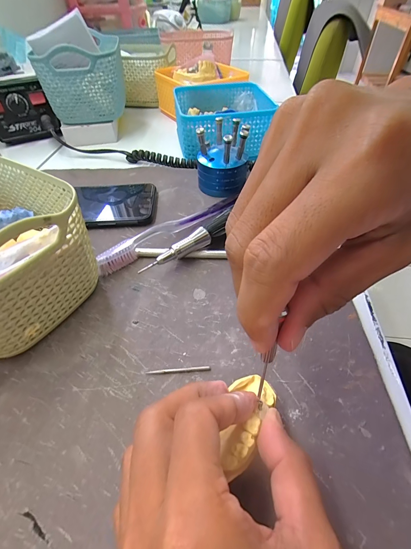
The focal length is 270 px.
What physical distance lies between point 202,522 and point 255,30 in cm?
206.5

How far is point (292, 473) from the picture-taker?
0.12 meters

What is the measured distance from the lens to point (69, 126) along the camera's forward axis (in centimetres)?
41.2

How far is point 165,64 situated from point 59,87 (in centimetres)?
22.1

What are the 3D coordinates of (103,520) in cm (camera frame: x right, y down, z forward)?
(-5.0, 12.1, 13.5)

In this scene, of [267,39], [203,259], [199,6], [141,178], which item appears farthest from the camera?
[267,39]

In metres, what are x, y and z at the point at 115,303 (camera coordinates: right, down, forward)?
(-0.074, 0.024, 0.224)

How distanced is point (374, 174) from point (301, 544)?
0.402 ft

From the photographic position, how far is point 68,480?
14.6 cm

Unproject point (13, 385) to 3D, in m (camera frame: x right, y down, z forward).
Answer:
(-0.127, 0.073, 0.181)

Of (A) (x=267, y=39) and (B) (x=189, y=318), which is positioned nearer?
(B) (x=189, y=318)

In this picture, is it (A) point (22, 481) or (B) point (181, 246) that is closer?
(A) point (22, 481)

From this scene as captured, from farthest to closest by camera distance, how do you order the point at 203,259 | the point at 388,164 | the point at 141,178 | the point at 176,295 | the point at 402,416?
the point at 141,178 → the point at 203,259 → the point at 176,295 → the point at 402,416 → the point at 388,164

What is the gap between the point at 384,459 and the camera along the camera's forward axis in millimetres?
149

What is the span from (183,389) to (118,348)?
0.07 metres

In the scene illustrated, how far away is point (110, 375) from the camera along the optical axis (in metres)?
0.18

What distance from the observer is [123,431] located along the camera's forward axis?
161mm

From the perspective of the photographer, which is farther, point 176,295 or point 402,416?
point 176,295

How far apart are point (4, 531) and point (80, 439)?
46 millimetres

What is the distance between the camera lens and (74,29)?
1.203 ft

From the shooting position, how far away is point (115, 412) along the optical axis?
168 millimetres

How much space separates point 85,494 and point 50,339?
0.340 feet

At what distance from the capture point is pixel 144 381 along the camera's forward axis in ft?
0.59
